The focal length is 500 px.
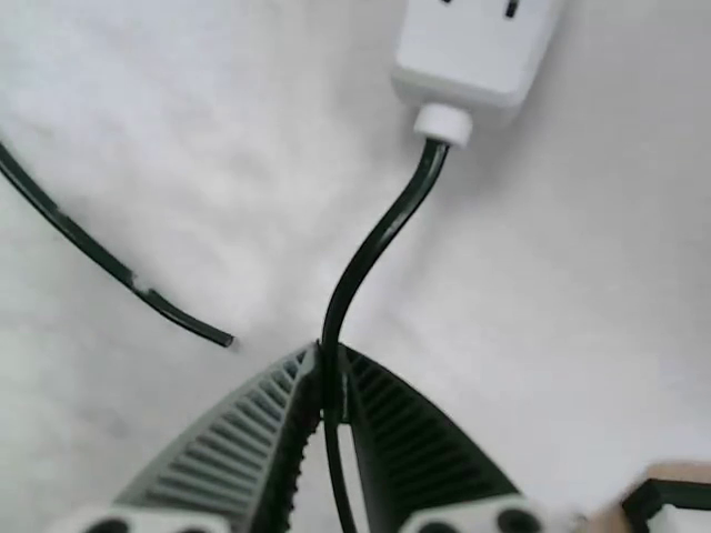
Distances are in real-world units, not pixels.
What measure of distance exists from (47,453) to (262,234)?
0.109m

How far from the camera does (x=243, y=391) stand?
108 mm

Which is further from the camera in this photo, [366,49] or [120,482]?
[120,482]

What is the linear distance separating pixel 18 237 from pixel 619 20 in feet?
0.514

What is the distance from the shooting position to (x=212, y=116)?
0.397ft

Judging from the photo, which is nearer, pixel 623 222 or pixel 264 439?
pixel 264 439

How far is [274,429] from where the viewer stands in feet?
0.321

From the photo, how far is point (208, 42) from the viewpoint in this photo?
0.115 metres

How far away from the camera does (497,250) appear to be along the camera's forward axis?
0.429ft

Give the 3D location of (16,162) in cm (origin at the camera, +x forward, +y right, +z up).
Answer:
(12.8, -8.3, 2.5)

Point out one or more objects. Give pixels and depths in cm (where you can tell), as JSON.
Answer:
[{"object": "white counter", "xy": [578, 279], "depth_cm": 13.3}, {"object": "thin black cord", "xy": [372, 250]}, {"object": "white plastic outlet socket block", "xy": [478, 46]}]

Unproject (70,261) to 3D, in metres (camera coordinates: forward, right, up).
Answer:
(0.138, -0.075, 0.000)

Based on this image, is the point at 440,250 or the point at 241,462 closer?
the point at 241,462

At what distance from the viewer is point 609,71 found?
0.374 feet

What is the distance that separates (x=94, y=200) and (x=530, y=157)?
110mm

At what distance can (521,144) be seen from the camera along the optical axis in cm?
12.1

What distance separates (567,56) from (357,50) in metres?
0.047

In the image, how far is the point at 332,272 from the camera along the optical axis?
13.5 centimetres
